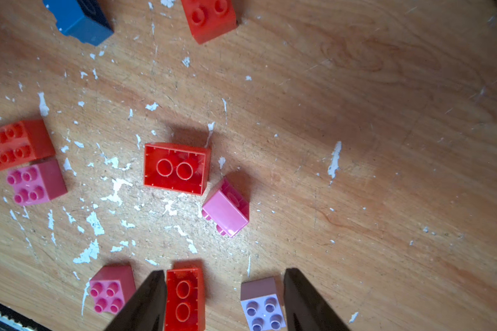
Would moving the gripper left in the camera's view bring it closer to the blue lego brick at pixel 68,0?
yes

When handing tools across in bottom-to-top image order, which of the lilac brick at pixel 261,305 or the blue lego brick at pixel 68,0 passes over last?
the blue lego brick

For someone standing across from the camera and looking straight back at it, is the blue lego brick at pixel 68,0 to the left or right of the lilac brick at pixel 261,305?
right

